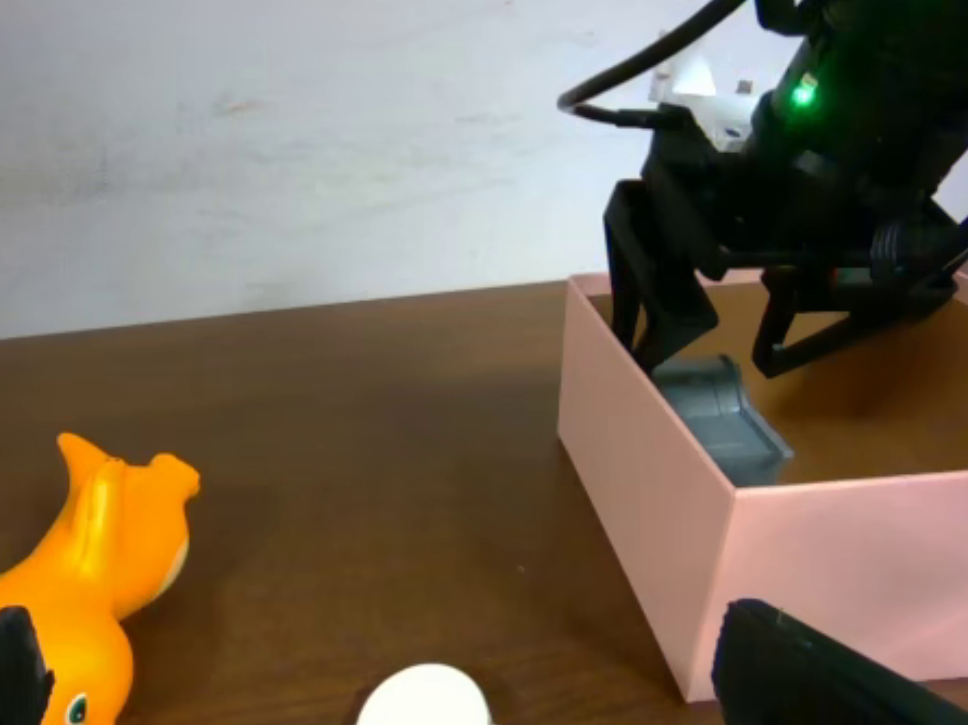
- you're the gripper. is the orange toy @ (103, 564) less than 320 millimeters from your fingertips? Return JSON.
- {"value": true}
